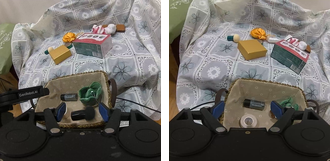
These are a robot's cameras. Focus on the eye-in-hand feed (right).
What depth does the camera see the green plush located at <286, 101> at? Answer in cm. 26.1 cm or so.
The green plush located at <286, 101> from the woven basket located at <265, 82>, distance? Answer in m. Around 0.089 m.
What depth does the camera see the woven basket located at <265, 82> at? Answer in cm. Maybe 28.2 cm.
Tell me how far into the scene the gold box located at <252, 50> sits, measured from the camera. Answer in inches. About 12.4 in.
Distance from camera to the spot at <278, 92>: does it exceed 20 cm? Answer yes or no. Yes.
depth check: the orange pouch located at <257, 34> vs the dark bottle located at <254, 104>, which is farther That would be the orange pouch.
